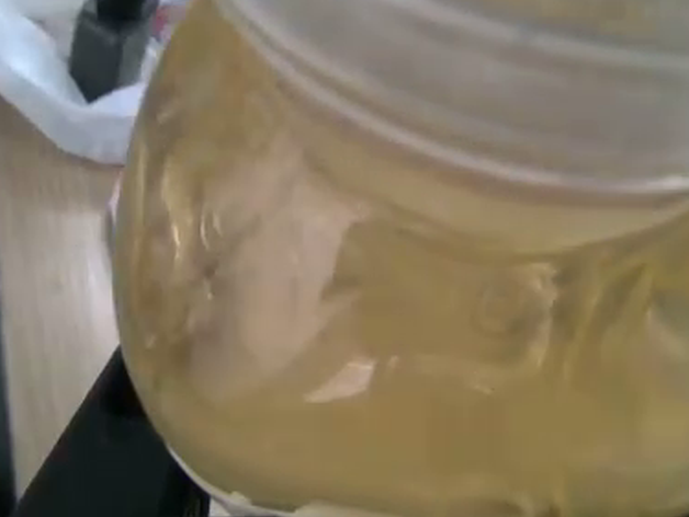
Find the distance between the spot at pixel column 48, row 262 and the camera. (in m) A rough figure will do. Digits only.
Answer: 0.41
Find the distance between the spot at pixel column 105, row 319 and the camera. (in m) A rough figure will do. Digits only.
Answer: 0.41
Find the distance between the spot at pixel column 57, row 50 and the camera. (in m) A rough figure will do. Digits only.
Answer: 0.43
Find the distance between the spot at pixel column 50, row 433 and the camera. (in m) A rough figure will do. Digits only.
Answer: 0.36
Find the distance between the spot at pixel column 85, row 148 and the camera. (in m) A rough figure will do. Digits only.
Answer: 0.44
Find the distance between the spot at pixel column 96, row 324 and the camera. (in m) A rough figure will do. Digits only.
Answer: 0.40
